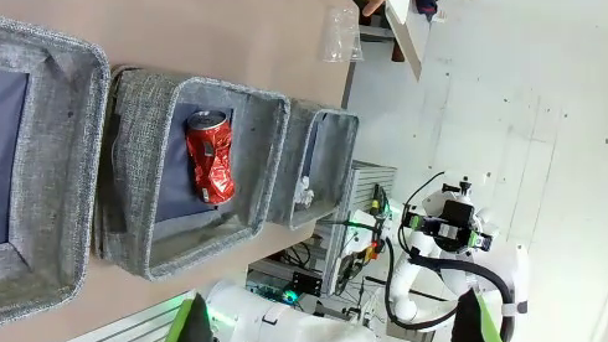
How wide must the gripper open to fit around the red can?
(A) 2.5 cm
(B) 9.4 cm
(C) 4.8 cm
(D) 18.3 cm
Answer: (C)
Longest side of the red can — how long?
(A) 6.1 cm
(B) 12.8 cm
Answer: (B)
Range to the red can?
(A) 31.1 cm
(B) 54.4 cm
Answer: (B)
